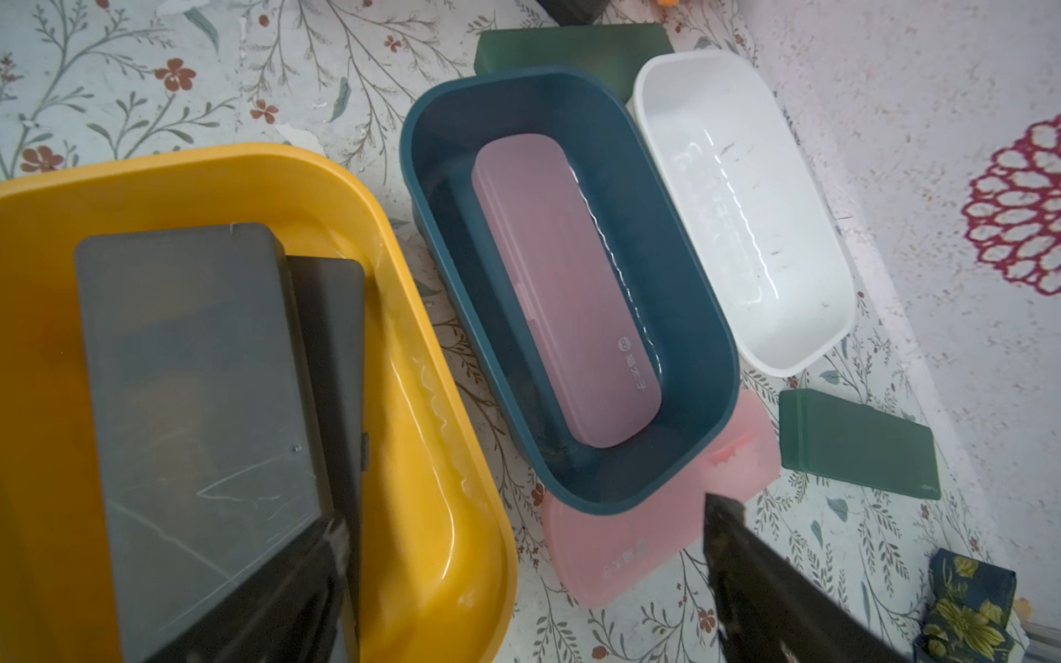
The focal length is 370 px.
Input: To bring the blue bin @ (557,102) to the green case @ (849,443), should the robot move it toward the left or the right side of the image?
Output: Right.
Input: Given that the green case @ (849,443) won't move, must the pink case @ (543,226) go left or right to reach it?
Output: Right.
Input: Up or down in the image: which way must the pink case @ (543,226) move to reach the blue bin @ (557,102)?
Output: Up.
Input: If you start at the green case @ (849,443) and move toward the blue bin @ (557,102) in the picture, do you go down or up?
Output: Up.
